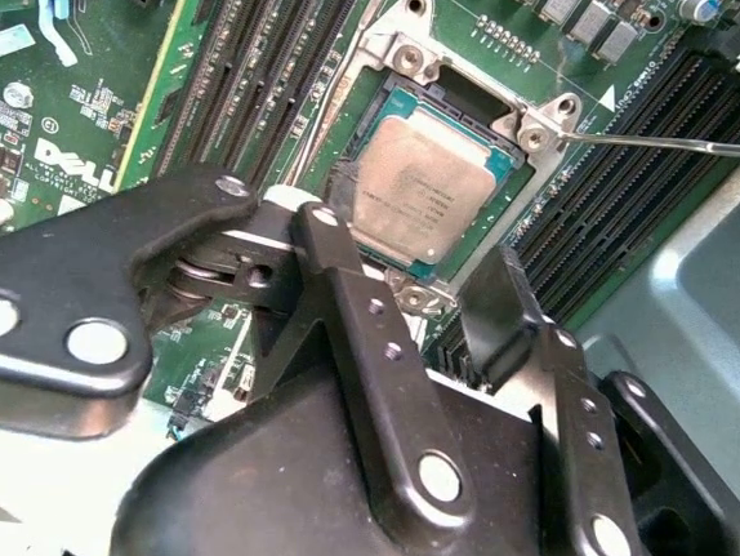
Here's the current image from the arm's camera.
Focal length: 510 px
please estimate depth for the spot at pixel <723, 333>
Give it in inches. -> Its depth is about 6.0 in.
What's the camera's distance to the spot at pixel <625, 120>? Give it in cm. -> I'd estimate 15.7 cm.
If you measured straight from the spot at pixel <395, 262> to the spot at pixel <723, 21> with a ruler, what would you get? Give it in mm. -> 123 mm or so.
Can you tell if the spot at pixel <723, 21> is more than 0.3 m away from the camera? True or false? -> false
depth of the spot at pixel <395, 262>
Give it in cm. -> I'd estimate 18.1 cm.
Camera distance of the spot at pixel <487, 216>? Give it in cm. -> The depth is 17.7 cm.
